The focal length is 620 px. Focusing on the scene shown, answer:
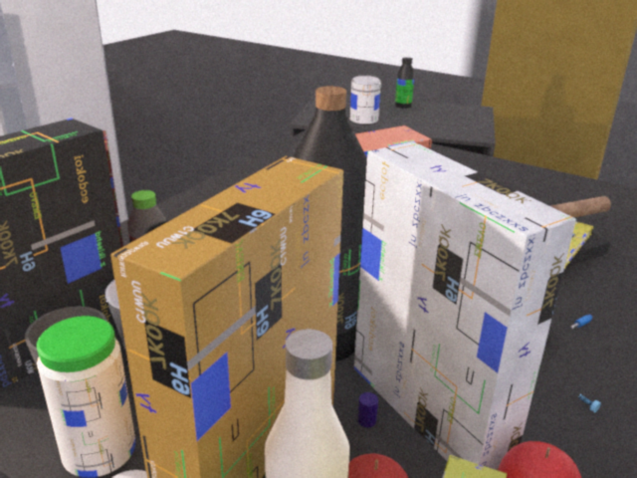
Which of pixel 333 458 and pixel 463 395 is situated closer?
pixel 333 458

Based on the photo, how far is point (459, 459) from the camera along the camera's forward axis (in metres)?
0.399

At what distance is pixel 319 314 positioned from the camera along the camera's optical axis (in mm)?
543

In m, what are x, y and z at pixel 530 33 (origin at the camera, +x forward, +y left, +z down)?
(2.408, -0.820, -0.793)

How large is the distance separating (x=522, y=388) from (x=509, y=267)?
138mm

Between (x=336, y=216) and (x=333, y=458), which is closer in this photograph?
(x=333, y=458)

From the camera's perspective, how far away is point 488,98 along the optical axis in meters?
2.599

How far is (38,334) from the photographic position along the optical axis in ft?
2.095

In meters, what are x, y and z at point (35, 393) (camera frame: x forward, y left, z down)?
(0.678, 0.308, 0.168)

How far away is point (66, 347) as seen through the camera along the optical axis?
0.528m

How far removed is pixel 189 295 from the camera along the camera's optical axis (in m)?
0.371

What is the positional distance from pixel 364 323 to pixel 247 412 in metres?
0.232

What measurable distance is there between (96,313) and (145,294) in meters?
0.303

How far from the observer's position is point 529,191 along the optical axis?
1.171m

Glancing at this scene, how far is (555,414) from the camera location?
66.7cm

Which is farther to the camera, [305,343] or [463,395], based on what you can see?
[463,395]

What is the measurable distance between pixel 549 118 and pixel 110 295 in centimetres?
220.5
